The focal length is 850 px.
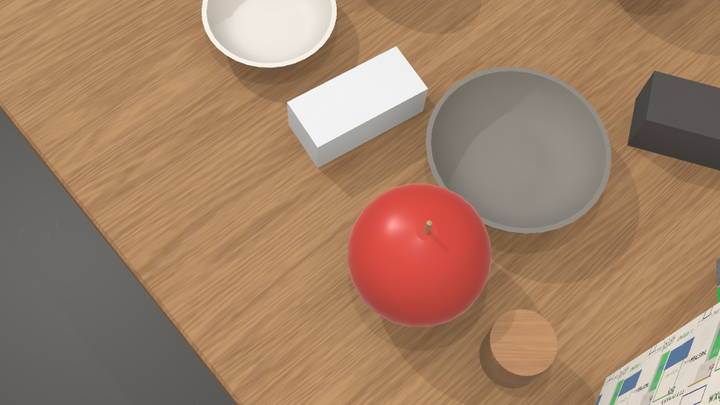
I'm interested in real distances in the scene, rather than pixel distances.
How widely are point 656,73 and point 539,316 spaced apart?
168mm

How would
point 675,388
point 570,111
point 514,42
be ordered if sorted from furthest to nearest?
point 514,42, point 570,111, point 675,388

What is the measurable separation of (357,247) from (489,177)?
0.111 m

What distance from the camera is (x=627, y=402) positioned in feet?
1.266

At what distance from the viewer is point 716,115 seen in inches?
19.12

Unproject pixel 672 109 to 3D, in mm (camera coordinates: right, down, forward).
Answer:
(179, -53, 486)

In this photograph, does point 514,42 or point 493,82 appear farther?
point 514,42

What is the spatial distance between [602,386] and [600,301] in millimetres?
47

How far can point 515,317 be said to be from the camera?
0.433m

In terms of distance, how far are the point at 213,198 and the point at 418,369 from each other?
150 mm

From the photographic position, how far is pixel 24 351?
1.308 metres

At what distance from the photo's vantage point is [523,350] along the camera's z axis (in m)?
0.426

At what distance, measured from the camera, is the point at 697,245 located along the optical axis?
0.488 meters

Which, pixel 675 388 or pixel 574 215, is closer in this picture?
pixel 675 388

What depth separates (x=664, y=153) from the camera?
1.667 ft

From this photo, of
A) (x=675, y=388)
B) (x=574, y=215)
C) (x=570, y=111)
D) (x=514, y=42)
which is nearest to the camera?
(x=675, y=388)

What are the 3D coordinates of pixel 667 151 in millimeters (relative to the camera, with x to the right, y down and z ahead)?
(183, -30, 505)

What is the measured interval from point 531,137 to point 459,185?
0.186 feet

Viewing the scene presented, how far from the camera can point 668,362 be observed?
35.4cm

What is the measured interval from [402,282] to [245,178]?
0.131 m

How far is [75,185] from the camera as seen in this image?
1.591 ft

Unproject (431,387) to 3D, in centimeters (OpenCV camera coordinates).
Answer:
(3.8, 9.8, 44.8)
